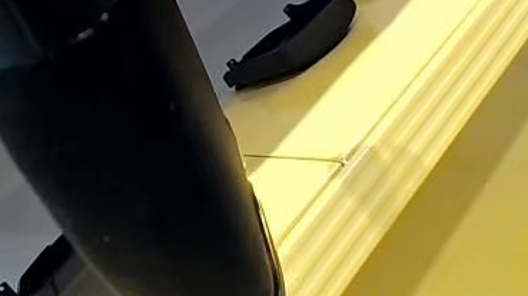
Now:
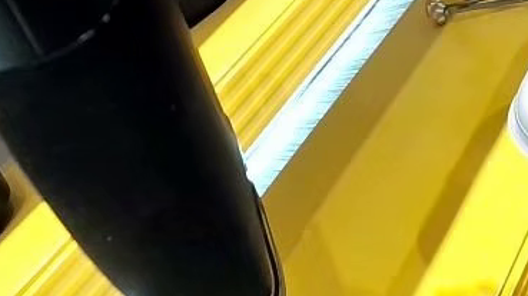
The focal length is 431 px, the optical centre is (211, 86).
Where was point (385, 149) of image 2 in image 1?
[510, 197]
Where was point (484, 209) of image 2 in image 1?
out of view
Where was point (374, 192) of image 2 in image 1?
[502, 246]
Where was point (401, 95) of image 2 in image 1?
[521, 137]
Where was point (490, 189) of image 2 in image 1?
out of view
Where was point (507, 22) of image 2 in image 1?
out of view
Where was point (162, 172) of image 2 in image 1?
on the gripper
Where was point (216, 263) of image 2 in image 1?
on the gripper
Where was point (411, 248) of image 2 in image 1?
out of view
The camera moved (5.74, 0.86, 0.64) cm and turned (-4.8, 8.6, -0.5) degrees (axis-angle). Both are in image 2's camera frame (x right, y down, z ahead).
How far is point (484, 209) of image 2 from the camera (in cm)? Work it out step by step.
In image 1: out of view, so can't triangulate
Estimated depth ≈ 54.8 cm
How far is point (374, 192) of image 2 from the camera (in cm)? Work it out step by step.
In image 1: (502, 246)
Lens distortion: small
With the camera's turn undone = (502, 246) rotated by (4.8, -8.6, 0.5) degrees = (409, 197)
Parallax in x = 409 − 374 = 35 px
Pixels from centre = 409 − 211 = 198 px
Depth = (focal length × move right − pixels from centre × move ahead) / parallax = (431 × 5.74 − 198 × 0.64) / 35 = (2473.94 − 126.72) / 35 = 2347.22 / 35 = 67.1 cm
